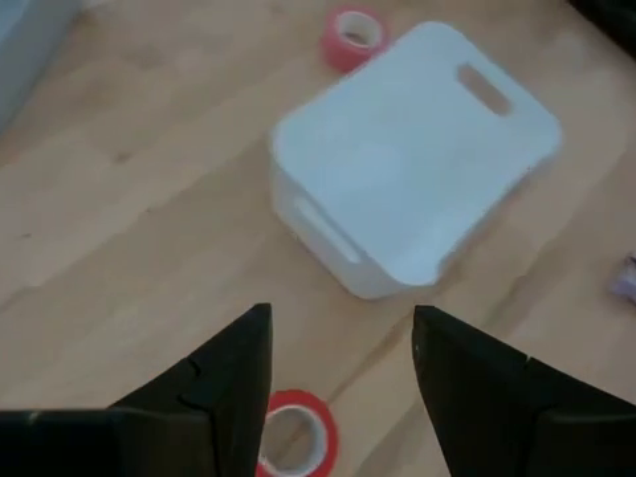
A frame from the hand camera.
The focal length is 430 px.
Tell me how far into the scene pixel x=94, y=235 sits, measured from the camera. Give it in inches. About 11.8in.
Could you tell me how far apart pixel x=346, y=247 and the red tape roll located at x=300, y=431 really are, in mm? About 128mm.
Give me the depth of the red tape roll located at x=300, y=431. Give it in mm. About 285mm.
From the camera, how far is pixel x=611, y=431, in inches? About 1.9in.
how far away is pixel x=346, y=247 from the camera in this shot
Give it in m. About 0.280m.
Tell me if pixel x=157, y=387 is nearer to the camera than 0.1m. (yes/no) Yes.
